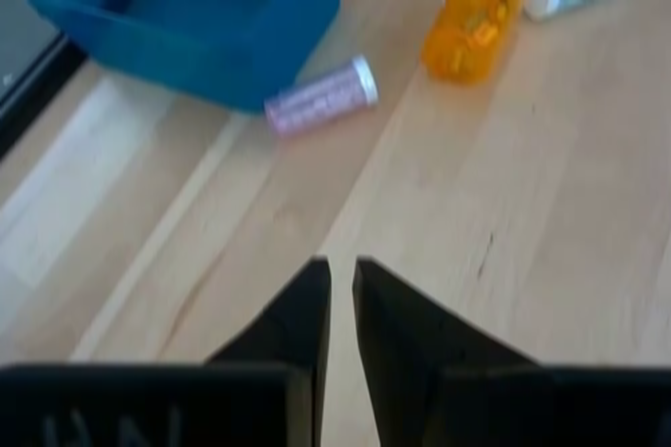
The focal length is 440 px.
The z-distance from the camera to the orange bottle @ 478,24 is 9.2 in.
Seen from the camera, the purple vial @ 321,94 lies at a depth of 9.6 in.
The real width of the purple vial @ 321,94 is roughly 0.9 in.
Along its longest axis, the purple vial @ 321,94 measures 2.4 in.
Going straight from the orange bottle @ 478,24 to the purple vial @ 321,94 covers 3.6 in.
